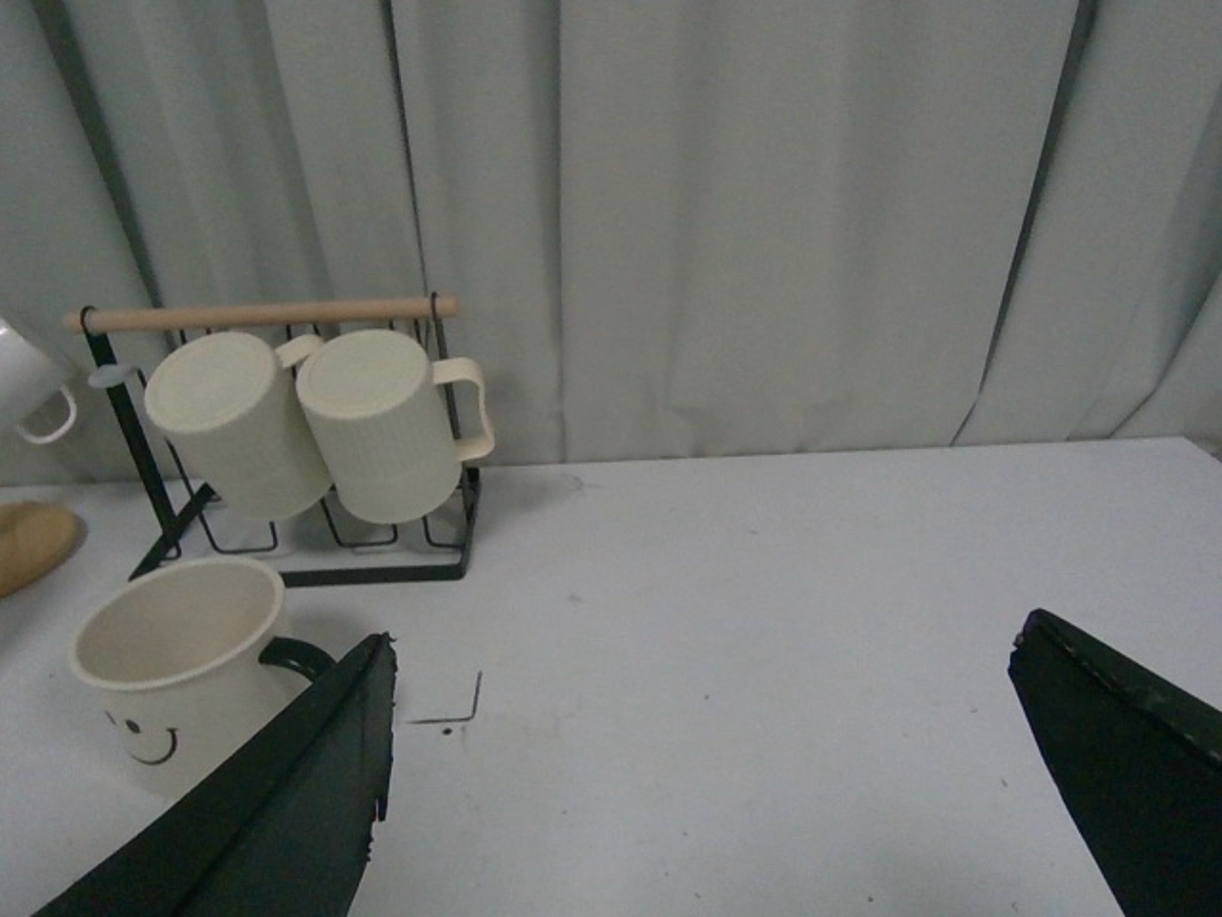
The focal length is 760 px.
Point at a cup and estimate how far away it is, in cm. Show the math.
Pixel: (367, 386)
Opposite edges: (368, 331), (438, 505)
Apparent size = √((438 - 368)² + (505 - 331)²) = 188 px
True size ≈ 11.5 cm
Distance = focal length × true size / apparent size = 760 × 11.5 / 188 = 46.5 cm
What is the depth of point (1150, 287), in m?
0.566
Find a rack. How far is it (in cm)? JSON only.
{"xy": [426, 310], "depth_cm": 47.9}
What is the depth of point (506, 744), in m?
0.404
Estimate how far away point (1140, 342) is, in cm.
60.1
